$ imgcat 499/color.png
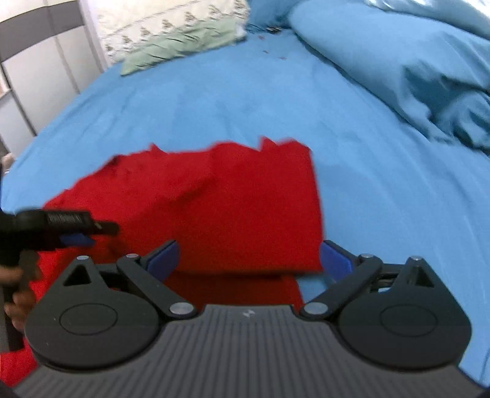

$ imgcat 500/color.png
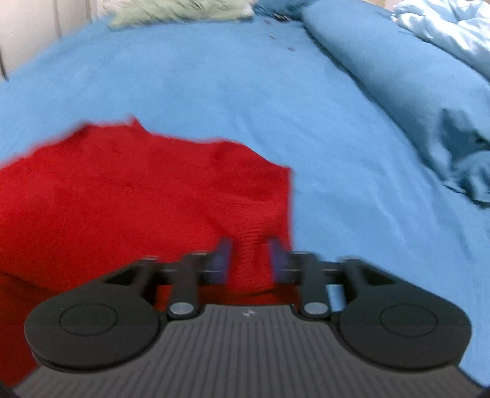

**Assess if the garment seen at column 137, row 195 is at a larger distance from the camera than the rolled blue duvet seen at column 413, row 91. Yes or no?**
No

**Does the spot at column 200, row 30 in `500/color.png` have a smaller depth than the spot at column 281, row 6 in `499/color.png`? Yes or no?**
Yes

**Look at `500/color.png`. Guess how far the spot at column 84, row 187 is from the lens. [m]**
Roughly 0.184 metres

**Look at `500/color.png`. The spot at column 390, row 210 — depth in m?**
Roughly 0.214 metres

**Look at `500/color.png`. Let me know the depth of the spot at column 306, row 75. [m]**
Roughly 0.413 metres

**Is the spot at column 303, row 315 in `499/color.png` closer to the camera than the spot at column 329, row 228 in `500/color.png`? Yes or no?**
Yes

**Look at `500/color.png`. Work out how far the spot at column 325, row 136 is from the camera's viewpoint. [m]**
Roughly 0.279 metres

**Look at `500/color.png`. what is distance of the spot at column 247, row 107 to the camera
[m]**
Roughly 0.310 metres

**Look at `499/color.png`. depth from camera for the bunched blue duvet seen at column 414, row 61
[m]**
Roughly 0.210 metres

